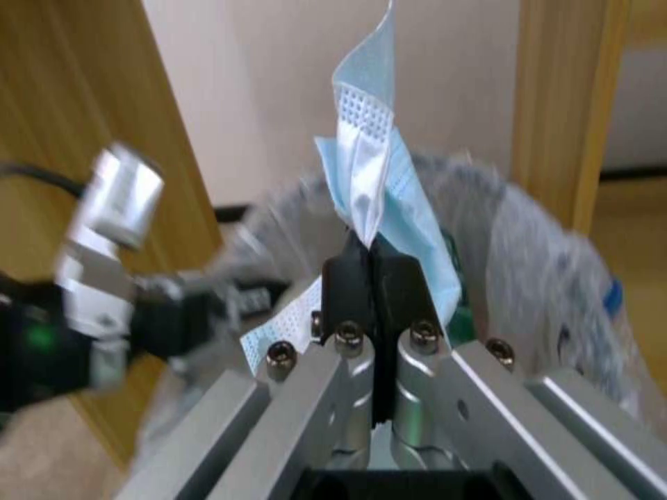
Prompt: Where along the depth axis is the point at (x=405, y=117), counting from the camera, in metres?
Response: 0.827 m

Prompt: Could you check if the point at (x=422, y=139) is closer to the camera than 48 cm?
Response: No

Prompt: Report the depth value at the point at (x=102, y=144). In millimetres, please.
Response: 532 mm

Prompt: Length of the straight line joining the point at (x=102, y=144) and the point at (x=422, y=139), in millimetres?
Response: 669 mm

